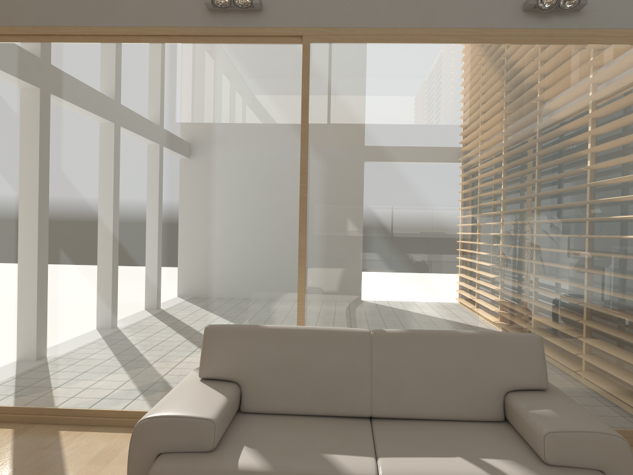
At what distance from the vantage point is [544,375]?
2796 mm

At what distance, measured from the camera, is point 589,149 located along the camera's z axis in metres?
3.63

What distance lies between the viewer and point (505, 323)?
12.0 feet

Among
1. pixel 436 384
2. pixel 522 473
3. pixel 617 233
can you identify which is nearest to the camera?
pixel 522 473

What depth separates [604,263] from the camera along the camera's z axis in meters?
3.63

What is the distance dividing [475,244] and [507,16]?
1.50m

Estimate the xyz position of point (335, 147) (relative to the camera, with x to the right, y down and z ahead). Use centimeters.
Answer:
(13, -60, 371)

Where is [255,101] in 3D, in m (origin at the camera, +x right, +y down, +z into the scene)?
(-0.41, -0.91, 3.75)

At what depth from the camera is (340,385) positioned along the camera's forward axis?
9.21 feet

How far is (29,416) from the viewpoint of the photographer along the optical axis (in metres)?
3.83

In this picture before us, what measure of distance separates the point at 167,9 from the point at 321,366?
2.57 metres

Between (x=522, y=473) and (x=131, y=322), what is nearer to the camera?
(x=522, y=473)

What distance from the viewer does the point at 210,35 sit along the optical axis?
375 cm

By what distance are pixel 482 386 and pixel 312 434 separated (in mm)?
889

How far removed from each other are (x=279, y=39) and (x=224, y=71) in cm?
43

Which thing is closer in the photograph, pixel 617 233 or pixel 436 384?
pixel 436 384

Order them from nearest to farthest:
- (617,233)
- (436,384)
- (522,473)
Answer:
(522,473) → (436,384) → (617,233)

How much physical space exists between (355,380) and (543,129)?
209 centimetres

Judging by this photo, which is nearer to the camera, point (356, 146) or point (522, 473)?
point (522, 473)

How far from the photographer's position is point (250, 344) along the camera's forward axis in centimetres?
290

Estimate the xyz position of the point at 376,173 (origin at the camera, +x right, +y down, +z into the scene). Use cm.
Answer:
(39, -42, 370)

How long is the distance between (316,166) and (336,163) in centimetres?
14

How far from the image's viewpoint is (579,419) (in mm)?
2383
